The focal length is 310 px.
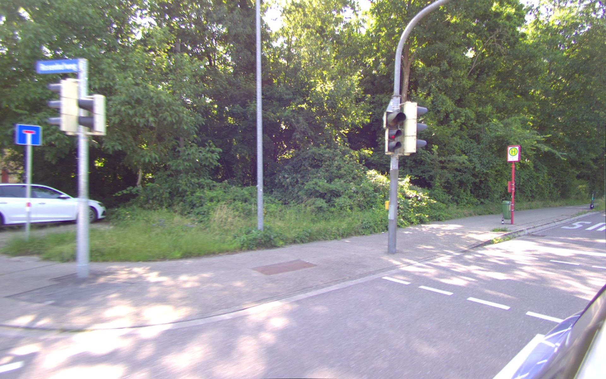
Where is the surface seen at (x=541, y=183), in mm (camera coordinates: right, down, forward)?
(19941, -220, 25778)

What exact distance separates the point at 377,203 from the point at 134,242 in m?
8.88

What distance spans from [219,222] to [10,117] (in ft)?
31.6

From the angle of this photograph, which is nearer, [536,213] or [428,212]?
[428,212]

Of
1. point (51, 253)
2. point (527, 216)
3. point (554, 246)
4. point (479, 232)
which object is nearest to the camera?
point (51, 253)

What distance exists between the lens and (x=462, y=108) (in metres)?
17.9

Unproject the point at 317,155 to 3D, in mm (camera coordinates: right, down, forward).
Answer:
(880, -1364, 14849)

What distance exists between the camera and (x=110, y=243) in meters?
7.24

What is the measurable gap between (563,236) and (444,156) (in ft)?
20.4

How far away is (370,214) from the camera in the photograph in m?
11.4

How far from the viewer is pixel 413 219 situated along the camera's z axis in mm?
12273

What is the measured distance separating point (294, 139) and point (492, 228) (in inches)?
350

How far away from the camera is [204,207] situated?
10.8 metres

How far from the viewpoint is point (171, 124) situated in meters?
12.3

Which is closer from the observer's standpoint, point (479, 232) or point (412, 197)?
point (479, 232)

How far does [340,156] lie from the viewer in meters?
15.8

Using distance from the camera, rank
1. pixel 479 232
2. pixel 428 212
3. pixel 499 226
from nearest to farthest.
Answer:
pixel 479 232, pixel 499 226, pixel 428 212

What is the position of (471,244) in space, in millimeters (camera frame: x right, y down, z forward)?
(4674, 1527, 8492)

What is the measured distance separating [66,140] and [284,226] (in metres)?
8.30

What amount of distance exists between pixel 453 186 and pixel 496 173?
11.7 feet

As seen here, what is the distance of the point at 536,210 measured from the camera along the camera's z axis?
1891cm

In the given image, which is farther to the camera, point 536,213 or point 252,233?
point 536,213

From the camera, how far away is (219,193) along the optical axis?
11.7 m
